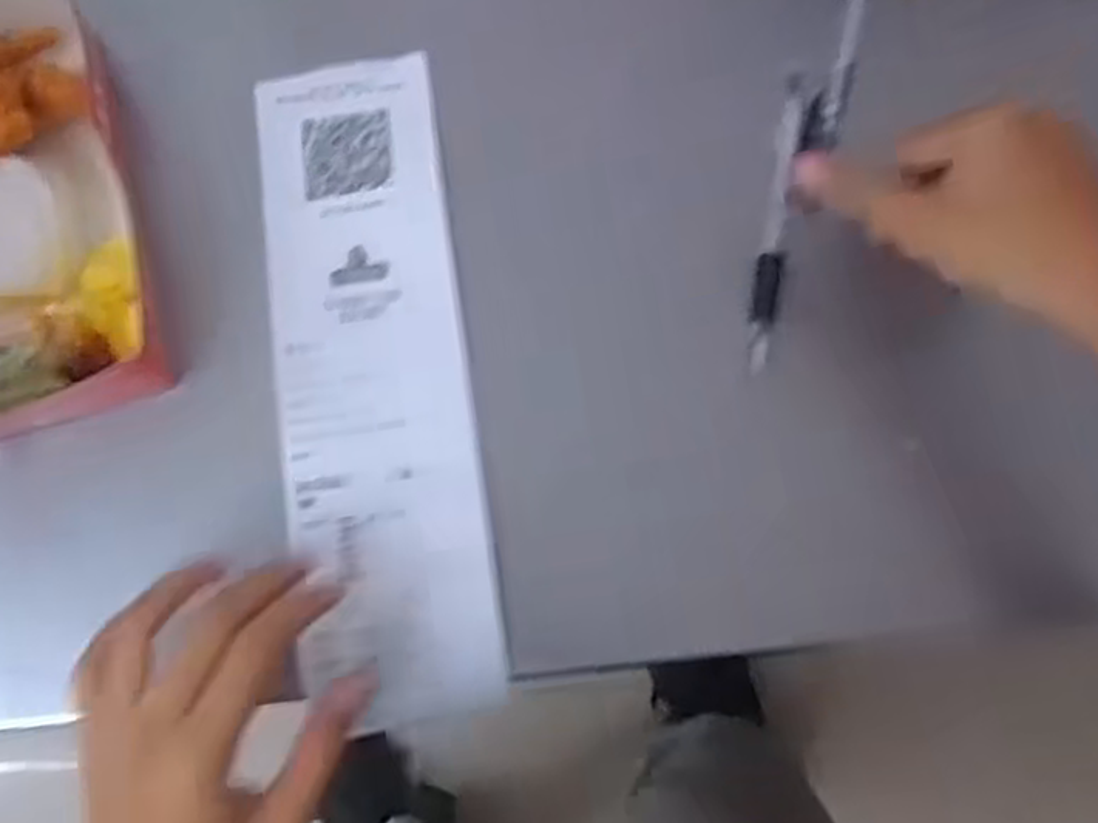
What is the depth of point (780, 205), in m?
0.479
